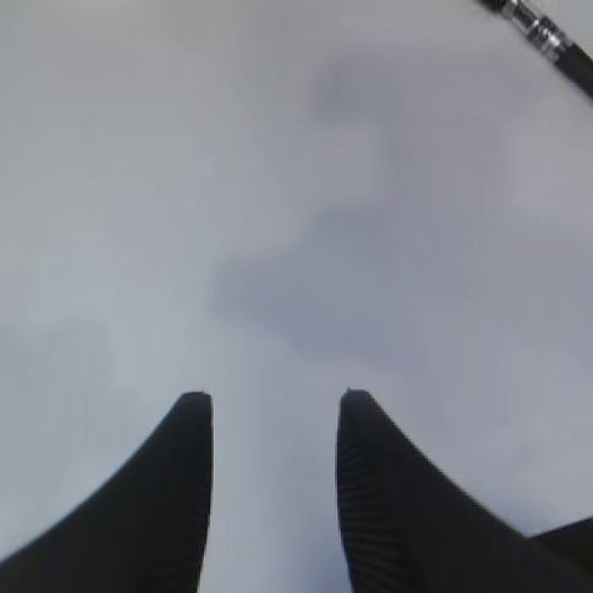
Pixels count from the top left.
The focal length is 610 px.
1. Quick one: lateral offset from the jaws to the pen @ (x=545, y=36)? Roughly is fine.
Right 5 inches.
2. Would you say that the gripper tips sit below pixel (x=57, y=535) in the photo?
No.
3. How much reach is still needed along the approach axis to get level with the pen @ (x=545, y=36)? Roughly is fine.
Roughly 8 inches.
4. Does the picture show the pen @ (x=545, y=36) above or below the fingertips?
Above.
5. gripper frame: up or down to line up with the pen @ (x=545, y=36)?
Up.
